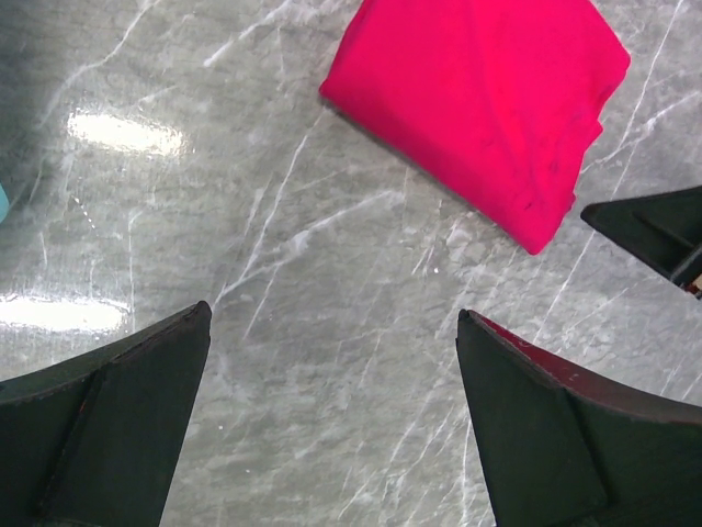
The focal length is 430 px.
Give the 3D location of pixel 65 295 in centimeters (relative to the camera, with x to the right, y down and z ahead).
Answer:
(-17.7, 1.8, 26.4)

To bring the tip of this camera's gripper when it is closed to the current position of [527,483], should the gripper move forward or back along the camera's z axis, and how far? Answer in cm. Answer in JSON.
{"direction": "back", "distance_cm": 5.9}

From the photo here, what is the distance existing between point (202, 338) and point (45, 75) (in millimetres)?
209

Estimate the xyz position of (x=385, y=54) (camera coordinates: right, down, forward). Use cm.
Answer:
(2.4, -13.9, 28.1)

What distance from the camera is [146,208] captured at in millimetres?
273

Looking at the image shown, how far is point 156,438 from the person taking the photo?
0.109 m

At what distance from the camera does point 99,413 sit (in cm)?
8.5

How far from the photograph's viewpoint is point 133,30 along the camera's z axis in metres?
0.255

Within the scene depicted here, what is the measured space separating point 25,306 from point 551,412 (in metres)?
0.294

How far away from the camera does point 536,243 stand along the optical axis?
362 millimetres

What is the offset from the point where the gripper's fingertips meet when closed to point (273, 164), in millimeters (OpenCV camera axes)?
(-47, -89, 150)

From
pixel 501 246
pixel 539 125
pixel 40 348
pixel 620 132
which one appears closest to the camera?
pixel 40 348

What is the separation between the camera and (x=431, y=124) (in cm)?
29.6

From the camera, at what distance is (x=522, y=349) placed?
10.5 cm

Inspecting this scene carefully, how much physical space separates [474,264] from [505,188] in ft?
0.252

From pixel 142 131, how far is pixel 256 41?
0.095m

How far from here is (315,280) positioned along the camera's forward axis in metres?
0.325

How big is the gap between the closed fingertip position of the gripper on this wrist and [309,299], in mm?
177

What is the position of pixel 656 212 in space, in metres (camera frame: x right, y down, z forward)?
(0.211, -0.037, 0.291)

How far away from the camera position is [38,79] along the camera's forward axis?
242 millimetres

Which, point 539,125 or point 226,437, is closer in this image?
point 226,437

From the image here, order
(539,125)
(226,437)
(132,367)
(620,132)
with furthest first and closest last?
(620,132) → (539,125) → (226,437) → (132,367)

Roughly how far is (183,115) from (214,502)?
0.280 meters

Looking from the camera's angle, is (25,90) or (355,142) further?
(355,142)

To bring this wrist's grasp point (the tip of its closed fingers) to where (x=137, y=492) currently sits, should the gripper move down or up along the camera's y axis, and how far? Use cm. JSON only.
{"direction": "down", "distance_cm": 3.6}

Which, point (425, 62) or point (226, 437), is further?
point (226, 437)

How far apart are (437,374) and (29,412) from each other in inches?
13.68
